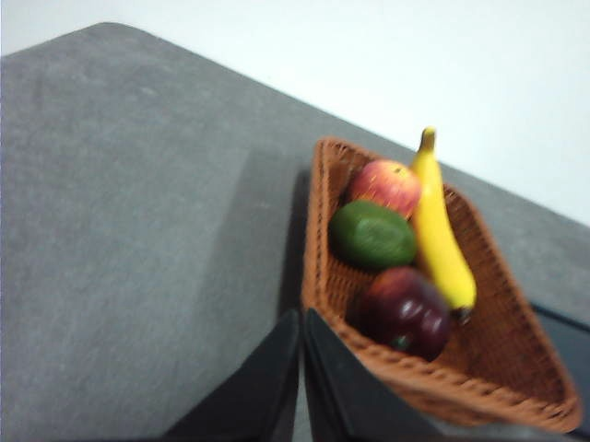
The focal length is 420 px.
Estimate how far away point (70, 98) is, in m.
0.42
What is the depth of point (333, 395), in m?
0.08
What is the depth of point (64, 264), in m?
0.27
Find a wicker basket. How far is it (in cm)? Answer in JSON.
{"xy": [499, 370], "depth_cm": 31.8}
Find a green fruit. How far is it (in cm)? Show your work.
Pixel: (371, 237)
Opposite edges: (361, 266), (384, 208)
Span in pixels = sqrt((384 - 361)^2 + (266 - 208)^2) = 62 px
True span: about 5.5 cm
Depth = focal length * true span / span in pixels = 420 * 5.5 / 62 = 37.3 cm
